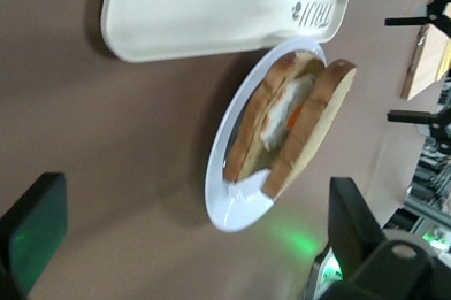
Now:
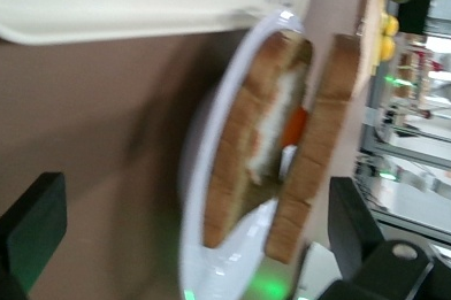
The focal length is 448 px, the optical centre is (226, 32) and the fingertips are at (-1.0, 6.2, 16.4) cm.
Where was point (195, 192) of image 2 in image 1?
[222, 146]
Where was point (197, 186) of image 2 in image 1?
[224, 143]
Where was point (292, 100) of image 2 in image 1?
[295, 99]
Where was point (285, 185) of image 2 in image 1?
[280, 153]
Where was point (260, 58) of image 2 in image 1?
[274, 70]
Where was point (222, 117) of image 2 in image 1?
[242, 104]
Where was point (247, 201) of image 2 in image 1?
[260, 159]
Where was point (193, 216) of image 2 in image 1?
[219, 161]
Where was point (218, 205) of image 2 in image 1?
[238, 157]
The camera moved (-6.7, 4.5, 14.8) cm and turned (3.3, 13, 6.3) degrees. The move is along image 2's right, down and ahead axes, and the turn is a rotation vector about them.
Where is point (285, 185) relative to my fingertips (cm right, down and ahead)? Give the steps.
Match in image 1: (280, 153)
Lens distortion: small
Without the rotation = (280, 153) rotated by (-3.3, -13, -6.3) degrees = (193, 179)
Parallax in x = 193 - 285 = -92 px
Pixels from centre = 193 - 226 = -33 px
Depth = (focal length * move right - pixels from centre * move ahead) / parallax = (448 * (-6.7) - (-33) * 14.8) / (-92) = (-3001.6 - (-488.4)) / (-92) = -2513.2 / (-92) = 27.3 cm
Right of the camera = (x - centre x) * depth / focal length = (285 - 226) * 27.3 / 448 = 3.6 cm
Down from the camera = (y - centre y) * depth / focal length = (185 - 32) * 27.3 / 448 = 9.3 cm
From the fingertips = (right, down, depth) - fingertips = (3.6, 9.3, 27.3) - (-1.0, 6.2, 16.4) = (4.6, 3.1, 10.9) cm
Would closing now pinch that exact spot? no
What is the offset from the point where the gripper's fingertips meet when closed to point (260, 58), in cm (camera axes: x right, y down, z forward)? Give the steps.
Match in image 1: (274, 70)
Lens distortion: small
Without the rotation = (274, 70) rotated by (-3.3, -13, -6.3) degrees = (177, 96)
Parallax in x = 177 - 260 = -83 px
Pixels from centre = 177 - 226 = -49 px
Depth = (focal length * move right - pixels from centre * move ahead) / parallax = (448 * (-6.7) - (-49) * 14.8) / (-83) = (-3001.6 - (-725.2)) / (-83) = -2276.4 / (-83) = 27.4 cm
Right of the camera = (x - centre x) * depth / focal length = (260 - 226) * 27.4 / 448 = 2.1 cm
Down from the camera = (y - centre y) * depth / focal length = (58 - 32) * 27.4 / 448 = 1.6 cm
From the fingertips = (right, down, depth) - fingertips = (2.1, 1.6, 27.4) - (-1.0, 6.2, 16.4) = (3.1, -4.6, 11.0) cm
Would closing now pinch that exact spot? no
